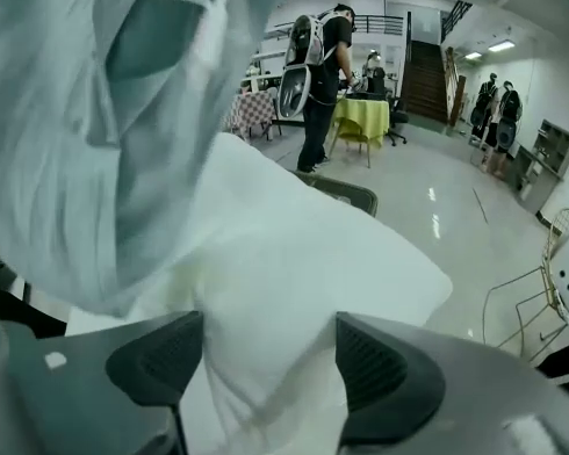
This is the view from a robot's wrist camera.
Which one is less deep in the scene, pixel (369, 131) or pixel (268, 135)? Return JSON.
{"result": "pixel (369, 131)"}
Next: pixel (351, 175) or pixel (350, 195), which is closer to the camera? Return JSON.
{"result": "pixel (350, 195)"}
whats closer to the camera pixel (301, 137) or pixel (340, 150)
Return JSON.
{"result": "pixel (340, 150)"}
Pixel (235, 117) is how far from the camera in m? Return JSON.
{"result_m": 2.11}
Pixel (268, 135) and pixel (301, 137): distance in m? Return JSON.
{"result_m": 0.54}
